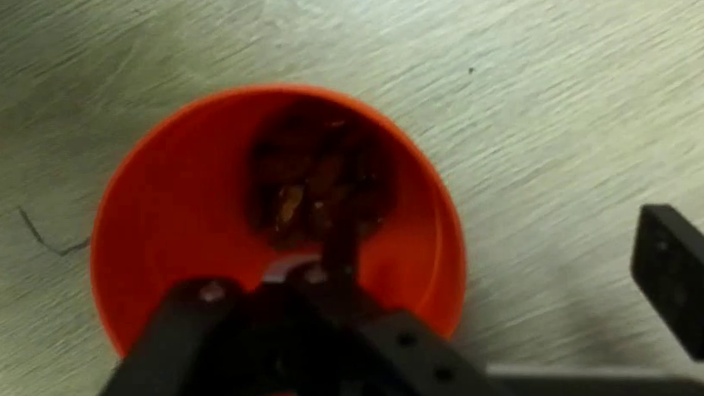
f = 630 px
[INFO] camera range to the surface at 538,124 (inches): 10.4
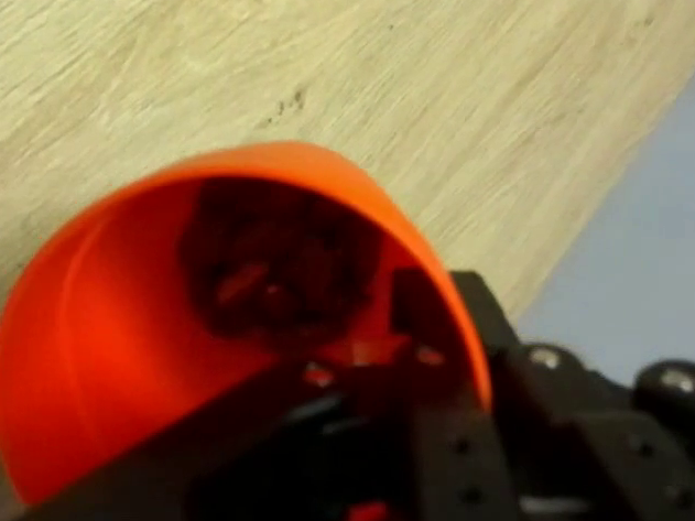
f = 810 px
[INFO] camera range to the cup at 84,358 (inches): 7.1
